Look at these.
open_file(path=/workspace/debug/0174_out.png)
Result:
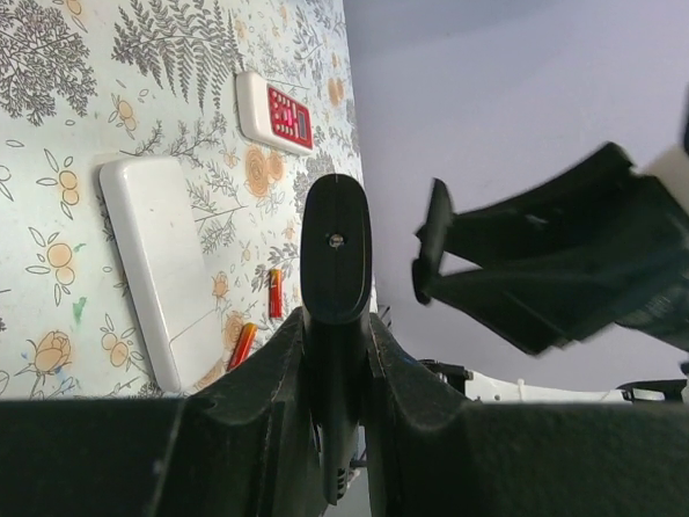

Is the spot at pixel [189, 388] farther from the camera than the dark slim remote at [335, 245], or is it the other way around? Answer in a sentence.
It's the spot at pixel [189, 388].
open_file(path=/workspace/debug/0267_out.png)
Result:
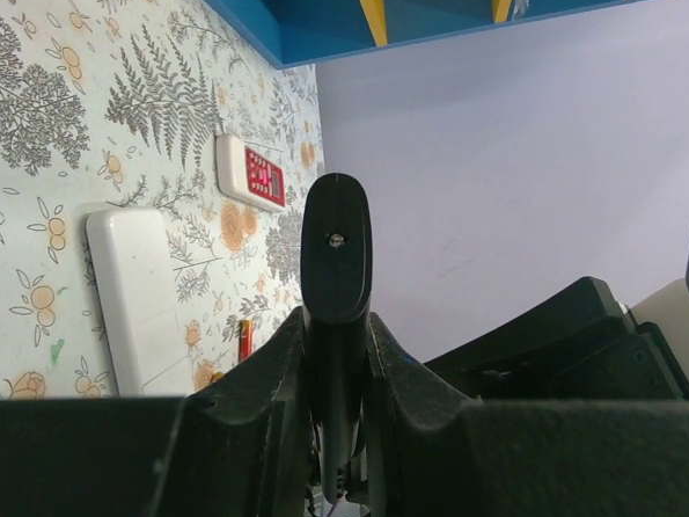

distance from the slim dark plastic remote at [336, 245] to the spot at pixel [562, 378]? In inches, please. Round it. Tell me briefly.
About 6 inches apart.
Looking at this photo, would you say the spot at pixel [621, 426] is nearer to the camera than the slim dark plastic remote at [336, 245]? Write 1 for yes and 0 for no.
1
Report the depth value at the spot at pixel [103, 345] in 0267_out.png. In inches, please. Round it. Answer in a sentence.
The depth is 10 inches.
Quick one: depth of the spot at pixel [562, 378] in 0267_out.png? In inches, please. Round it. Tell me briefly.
Depth: 8 inches.
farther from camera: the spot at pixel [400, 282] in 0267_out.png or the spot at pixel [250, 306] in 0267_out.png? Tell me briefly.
The spot at pixel [400, 282] in 0267_out.png, I'd say.
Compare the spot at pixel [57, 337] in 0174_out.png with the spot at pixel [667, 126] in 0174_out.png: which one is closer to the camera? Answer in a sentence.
That's the spot at pixel [57, 337] in 0174_out.png.
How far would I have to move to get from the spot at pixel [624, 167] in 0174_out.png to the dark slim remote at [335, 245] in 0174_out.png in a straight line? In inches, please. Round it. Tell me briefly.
About 9 inches apart.
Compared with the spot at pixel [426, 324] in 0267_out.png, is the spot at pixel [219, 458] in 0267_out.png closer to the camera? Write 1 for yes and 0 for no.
1
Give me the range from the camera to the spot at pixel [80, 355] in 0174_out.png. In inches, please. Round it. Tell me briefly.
8 inches.
